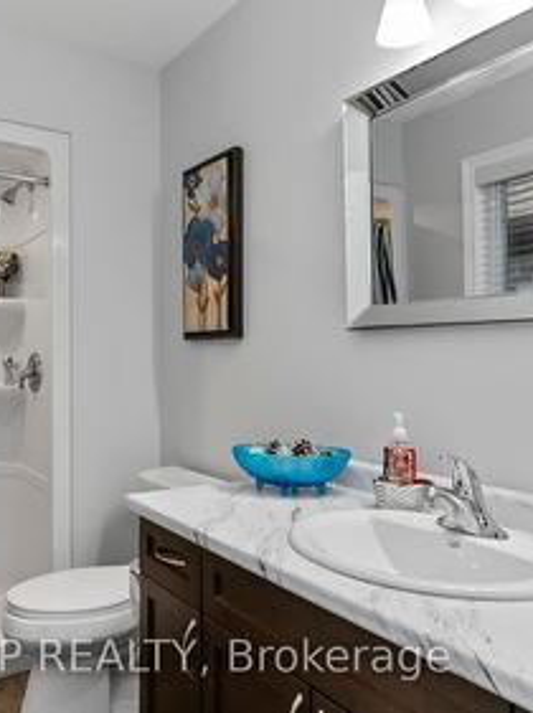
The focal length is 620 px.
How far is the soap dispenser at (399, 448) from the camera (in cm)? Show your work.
Endpoints: (403, 413), (396, 484)
True span ≈ 16.5 cm
Span in the image = √((403 - 396)² + (484 - 413)²) = 71 px
Depth = focal length · true span / span in the image = 620 · 16.5 / 71 = 144.1 cm
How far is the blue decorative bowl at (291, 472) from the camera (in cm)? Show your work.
Endpoints: (231, 456), (351, 460)
True span ≈ 30.5 cm
Span in the image = √((351 - 231)² + (460 - 456)²) = 120 px
Depth = focal length · true span / span in the image = 620 · 30.5 / 120 = 157.6 cm
